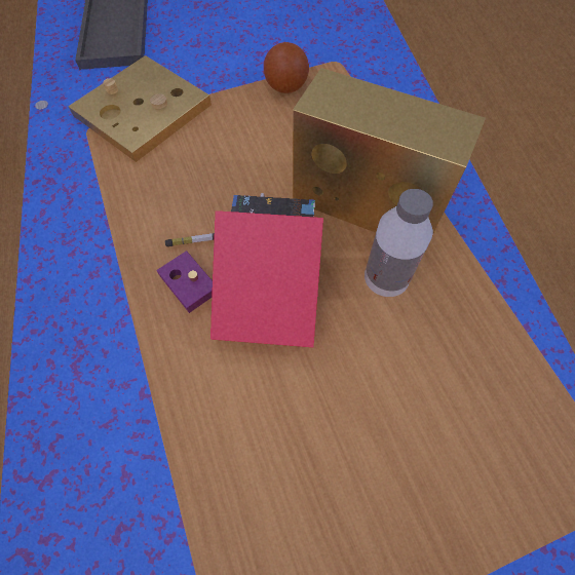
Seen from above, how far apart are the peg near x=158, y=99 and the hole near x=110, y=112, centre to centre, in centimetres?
roughly 7cm

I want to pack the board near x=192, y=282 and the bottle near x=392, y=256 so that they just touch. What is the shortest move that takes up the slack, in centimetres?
roughly 17cm

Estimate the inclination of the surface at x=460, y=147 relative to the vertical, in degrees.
roughly 90°

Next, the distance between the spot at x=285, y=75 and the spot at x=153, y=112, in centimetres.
roughly 19cm

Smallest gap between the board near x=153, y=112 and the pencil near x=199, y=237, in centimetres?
roughly 14cm

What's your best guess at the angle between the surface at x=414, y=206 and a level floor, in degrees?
roughly 0°

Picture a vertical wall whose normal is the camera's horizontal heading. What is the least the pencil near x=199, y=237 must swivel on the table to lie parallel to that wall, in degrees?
roughly 10°

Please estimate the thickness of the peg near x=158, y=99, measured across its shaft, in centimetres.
roughly 2cm

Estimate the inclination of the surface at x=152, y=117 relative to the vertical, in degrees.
roughly 90°

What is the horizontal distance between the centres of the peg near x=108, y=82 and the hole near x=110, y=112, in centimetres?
roughly 5cm

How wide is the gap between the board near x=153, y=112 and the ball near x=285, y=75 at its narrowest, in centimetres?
roughly 8cm

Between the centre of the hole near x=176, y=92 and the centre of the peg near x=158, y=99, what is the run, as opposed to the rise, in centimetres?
roughly 3cm

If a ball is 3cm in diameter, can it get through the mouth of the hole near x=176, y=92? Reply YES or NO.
NO

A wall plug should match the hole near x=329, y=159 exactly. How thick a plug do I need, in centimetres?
roughly 4cm

